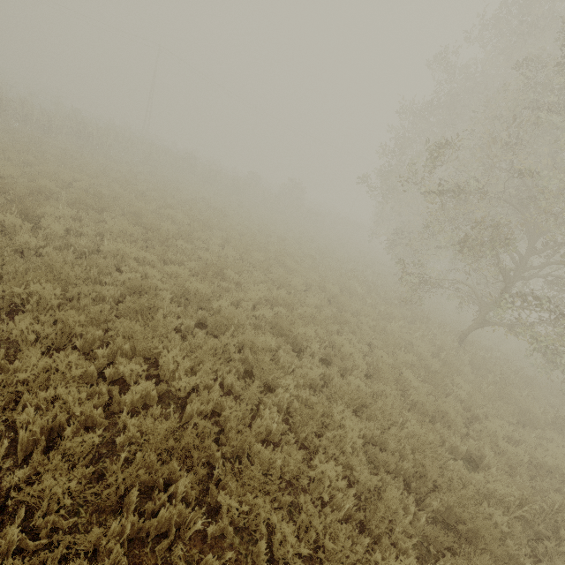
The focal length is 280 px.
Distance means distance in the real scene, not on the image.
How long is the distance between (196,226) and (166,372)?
8.78 metres

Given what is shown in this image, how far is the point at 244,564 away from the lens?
3133 millimetres

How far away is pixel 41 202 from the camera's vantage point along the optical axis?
811cm

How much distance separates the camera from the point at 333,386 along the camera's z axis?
6.15 m

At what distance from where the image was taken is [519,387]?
9.66m

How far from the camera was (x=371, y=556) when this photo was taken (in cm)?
348

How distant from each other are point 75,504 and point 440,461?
5734mm

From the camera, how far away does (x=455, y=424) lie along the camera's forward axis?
254 inches

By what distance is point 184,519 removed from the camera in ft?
10.3

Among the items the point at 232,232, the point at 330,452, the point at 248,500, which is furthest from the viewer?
the point at 232,232

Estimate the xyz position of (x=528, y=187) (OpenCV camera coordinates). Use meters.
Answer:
(8.61, -3.33, 9.90)

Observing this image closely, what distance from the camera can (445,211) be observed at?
1173 cm

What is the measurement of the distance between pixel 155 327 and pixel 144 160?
2094 centimetres

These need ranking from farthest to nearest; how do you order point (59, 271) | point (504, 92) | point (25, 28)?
1. point (25, 28)
2. point (504, 92)
3. point (59, 271)

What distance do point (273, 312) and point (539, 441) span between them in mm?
7610

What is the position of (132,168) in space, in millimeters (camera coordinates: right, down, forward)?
(-9419, -7196, 17781)

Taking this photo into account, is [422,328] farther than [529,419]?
Yes

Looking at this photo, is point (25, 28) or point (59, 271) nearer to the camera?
point (59, 271)

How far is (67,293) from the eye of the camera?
5258 mm

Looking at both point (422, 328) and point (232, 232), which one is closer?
point (422, 328)

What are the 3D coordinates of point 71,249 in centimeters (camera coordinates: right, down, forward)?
(-524, -82, 704)
